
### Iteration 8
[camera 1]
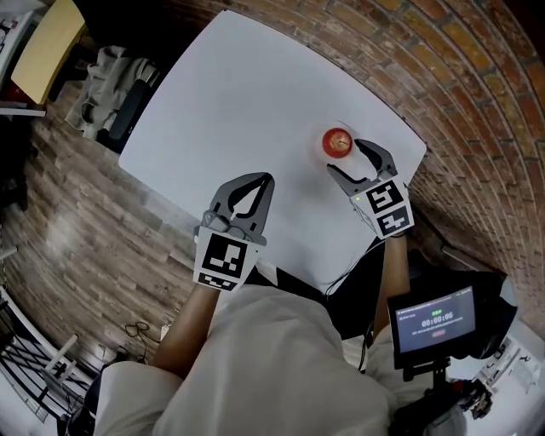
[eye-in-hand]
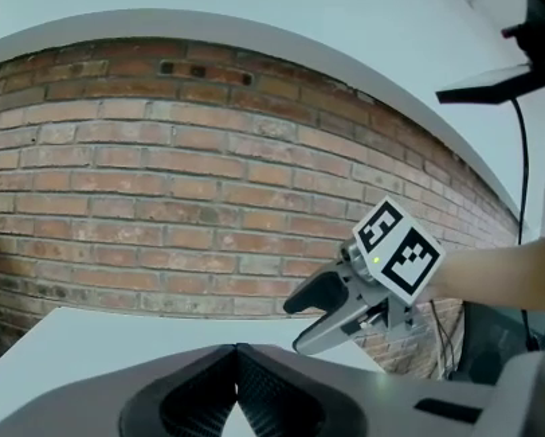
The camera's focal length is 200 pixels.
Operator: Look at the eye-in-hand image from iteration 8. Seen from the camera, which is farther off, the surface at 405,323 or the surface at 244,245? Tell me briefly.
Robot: The surface at 244,245 is farther.

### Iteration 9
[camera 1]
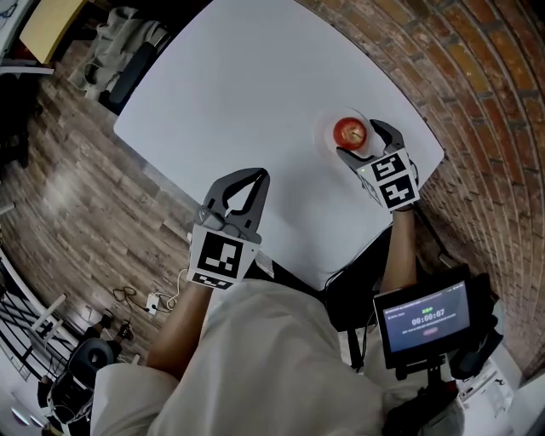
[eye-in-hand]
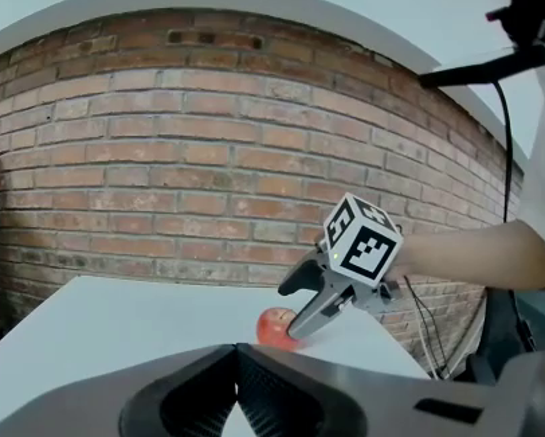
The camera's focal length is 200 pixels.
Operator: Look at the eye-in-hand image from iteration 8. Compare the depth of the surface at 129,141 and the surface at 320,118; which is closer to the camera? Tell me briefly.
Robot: The nearer one is the surface at 129,141.
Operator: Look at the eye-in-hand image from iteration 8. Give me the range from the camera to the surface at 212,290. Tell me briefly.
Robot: About 0.485 meters from the camera.
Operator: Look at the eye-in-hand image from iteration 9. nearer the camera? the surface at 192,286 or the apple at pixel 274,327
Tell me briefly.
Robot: The apple at pixel 274,327, by the look of it.
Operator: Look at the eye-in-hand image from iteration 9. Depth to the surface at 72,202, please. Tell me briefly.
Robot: The depth is 0.383 meters.
